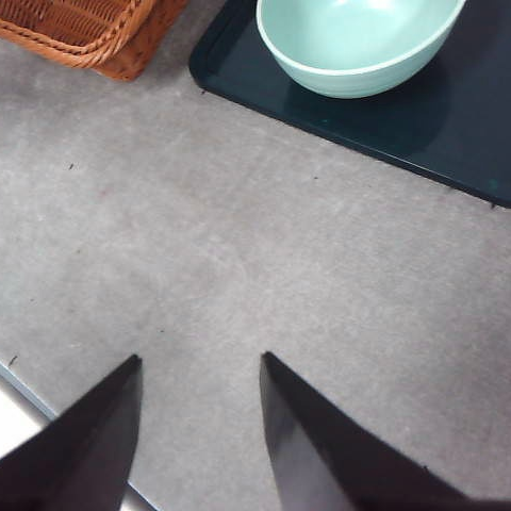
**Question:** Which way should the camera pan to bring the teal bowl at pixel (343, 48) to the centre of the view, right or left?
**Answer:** right

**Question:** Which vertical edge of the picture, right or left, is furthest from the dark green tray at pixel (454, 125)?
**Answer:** left

